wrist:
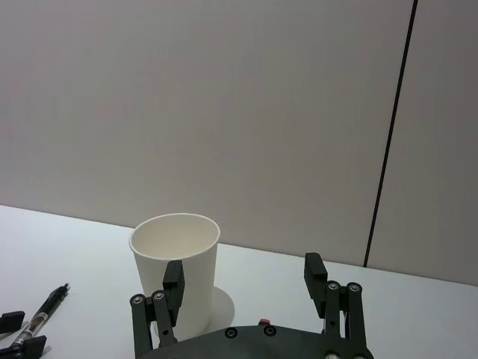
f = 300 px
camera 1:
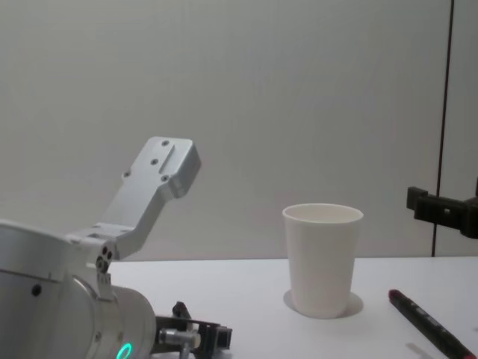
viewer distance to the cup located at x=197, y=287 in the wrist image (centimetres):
26.9
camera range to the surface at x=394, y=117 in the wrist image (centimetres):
33.8
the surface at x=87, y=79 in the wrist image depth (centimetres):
44.1
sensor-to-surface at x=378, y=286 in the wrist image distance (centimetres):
38.0
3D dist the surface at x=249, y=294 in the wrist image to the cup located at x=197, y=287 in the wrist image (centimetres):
11.8
